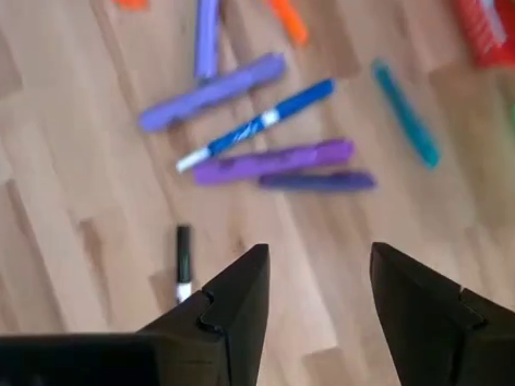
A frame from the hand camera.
the slim black-capped white marker seen at (182, 229) sideways distance from gripper: left 98 mm
the slim black-capped white marker seen at (182, 229) along-axis distance ahead of gripper: 160 mm
